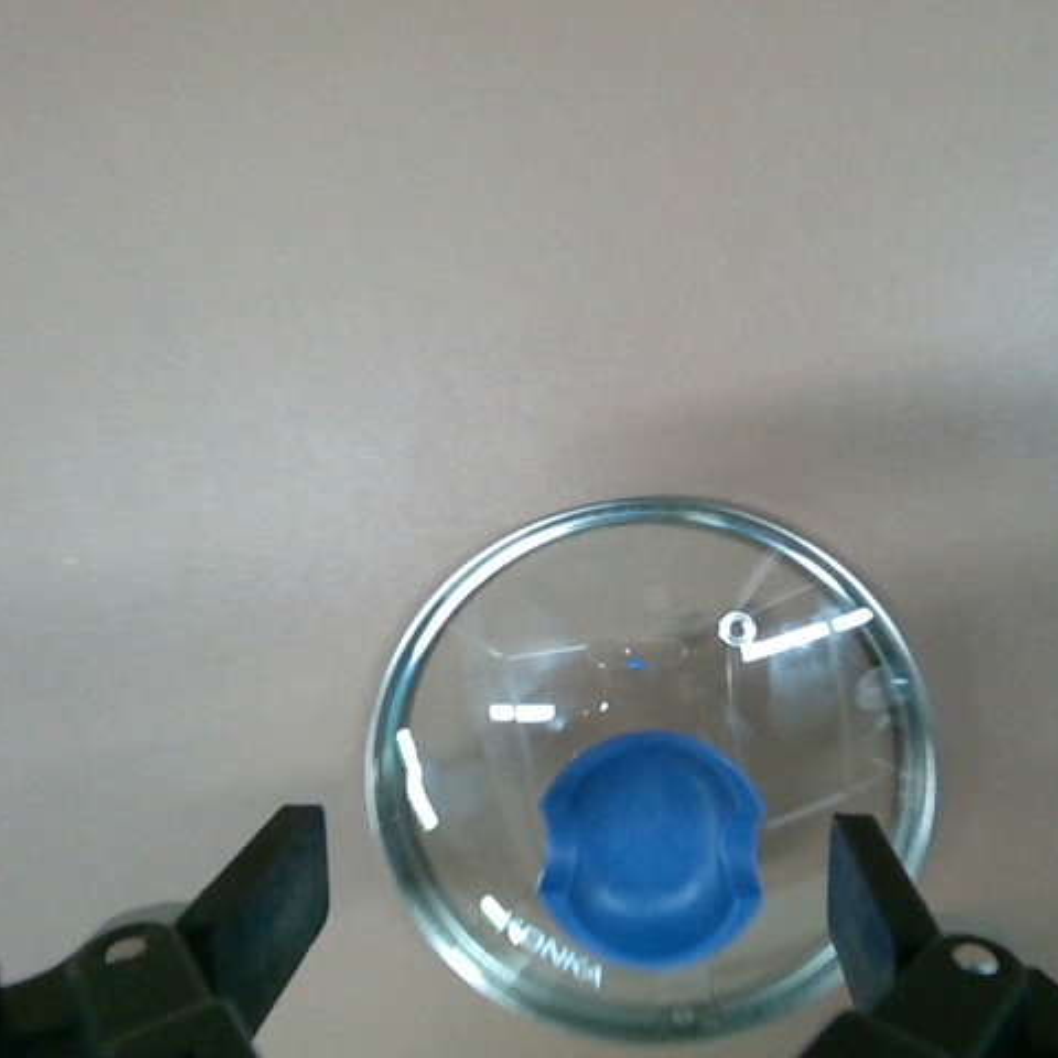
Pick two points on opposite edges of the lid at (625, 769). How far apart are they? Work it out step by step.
Real size ≈ 17.6 cm
Opposite edges: (369, 769), (933, 769)
Size in pixels = 933 - 369 = 564 px
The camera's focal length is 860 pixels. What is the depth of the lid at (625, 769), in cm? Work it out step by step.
Distance from the camera = focal length · real size / size in pixels = 860 · 17.6 / 564 = 26.8 cm
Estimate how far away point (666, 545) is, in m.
0.259
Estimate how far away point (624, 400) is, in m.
0.256
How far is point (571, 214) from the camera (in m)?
0.251
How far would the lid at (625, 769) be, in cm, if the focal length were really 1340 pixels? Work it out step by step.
Distance from the camera = focal length · real size / size in pixels = 1340 · 17.6 / 564 = 41.8 cm
